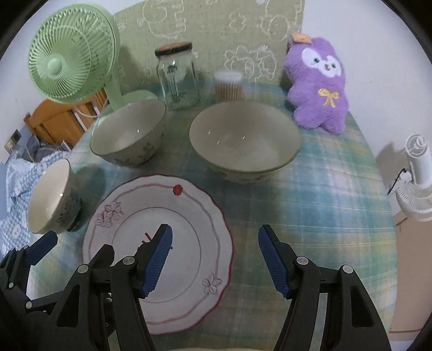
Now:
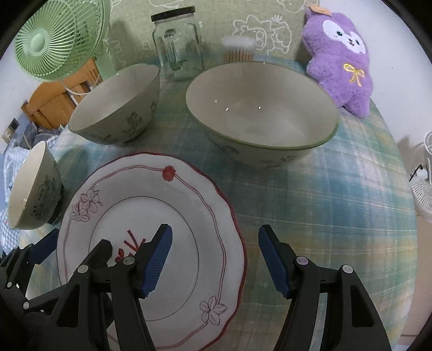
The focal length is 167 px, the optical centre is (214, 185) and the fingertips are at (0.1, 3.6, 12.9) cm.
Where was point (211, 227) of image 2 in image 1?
[209, 227]
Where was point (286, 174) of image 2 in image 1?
[265, 188]
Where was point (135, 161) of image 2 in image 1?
[151, 181]
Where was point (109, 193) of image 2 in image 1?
[129, 205]
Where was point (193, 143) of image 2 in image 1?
[193, 166]
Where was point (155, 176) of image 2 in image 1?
[167, 192]
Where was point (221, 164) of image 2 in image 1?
[215, 182]
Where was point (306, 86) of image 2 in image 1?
[279, 118]
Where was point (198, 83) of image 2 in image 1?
[198, 120]
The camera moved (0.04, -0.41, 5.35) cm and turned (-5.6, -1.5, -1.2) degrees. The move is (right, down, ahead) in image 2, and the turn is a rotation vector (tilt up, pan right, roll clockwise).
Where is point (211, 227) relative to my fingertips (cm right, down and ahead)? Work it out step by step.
Match in image 1: (209, 227)
Lens distortion: small
Without the rotation = (209, 227) rotated by (5.6, 1.5, 1.2) degrees = (213, 210)
Shift in y = 210 - 227 = -17 px
Pixels from centre = 210 - 185 = 25 px
Depth = (focal length * move down - pixels from centre * move ahead) / shift = (167 * (-0.41) - 25 * 5.35) / (-17) = (-68.47 - 133.75) / (-17) = -202.22 / (-17) = 11.9 cm
Right of the camera = (x - centre x) * depth / focal length = (211 - 214) * 11.9 / 167 = -0.2 cm
Down from the camera = (y - centre y) * depth / focal length = (227 - 185) * 11.9 / 167 = 3.0 cm
Offset = (right, down, depth) - fingertips = (-0.2, 3.0, 11.9) - (0.1, 3.6, 12.9) = (-0.3, -0.6, -1.0) cm
Between the fingers? yes
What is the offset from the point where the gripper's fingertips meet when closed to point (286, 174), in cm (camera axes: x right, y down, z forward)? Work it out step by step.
Match in image 1: (265, 188)
Lens distortion: too large to triangulate
Estimated depth ~ 15.2 cm
Right of the camera ~ 7.0 cm
Down from the camera ~ -1.0 cm
Offset = (right, down, depth) - fingertips = (7.0, -1.0, 15.2) - (0.1, 3.6, 12.9) = (6.9, -4.6, 2.3) cm
Between the fingers? no
